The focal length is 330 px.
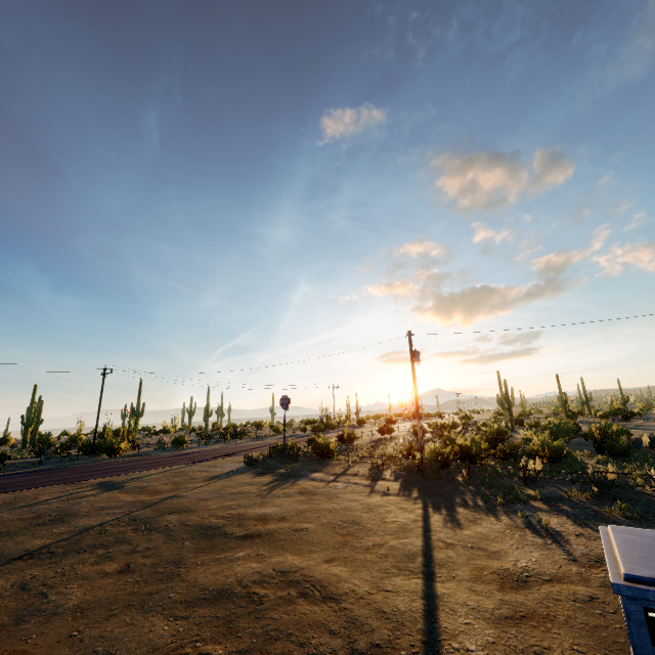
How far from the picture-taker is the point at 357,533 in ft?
32.0

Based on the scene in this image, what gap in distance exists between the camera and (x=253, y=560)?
8211 millimetres

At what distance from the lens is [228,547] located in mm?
9102

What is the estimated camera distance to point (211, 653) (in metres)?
5.11

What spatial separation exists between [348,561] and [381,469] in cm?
1252

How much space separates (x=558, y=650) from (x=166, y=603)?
688 centimetres

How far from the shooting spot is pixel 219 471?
803 inches

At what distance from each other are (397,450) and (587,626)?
22824 millimetres

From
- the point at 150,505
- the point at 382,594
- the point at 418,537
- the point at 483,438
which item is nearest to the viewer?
the point at 382,594

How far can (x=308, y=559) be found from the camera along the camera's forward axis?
816cm

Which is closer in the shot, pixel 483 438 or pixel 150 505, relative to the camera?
pixel 150 505

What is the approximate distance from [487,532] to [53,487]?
20451 millimetres

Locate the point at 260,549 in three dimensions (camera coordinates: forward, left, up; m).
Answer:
(8.88, 1.82, -6.00)

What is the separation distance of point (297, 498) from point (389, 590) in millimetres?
7678

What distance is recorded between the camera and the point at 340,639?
5.31m

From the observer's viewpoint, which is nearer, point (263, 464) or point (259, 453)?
point (263, 464)

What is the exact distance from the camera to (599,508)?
11523 mm

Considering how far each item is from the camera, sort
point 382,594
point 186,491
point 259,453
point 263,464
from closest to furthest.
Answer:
point 382,594
point 186,491
point 263,464
point 259,453

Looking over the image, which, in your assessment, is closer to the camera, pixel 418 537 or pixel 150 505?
pixel 418 537

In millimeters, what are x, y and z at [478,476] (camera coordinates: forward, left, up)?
(16266, -7497, -7396)

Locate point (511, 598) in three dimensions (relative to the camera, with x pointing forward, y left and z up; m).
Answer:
(6.29, -3.53, -5.20)

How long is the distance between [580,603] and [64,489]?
20.9 metres

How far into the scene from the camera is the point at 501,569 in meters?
7.40
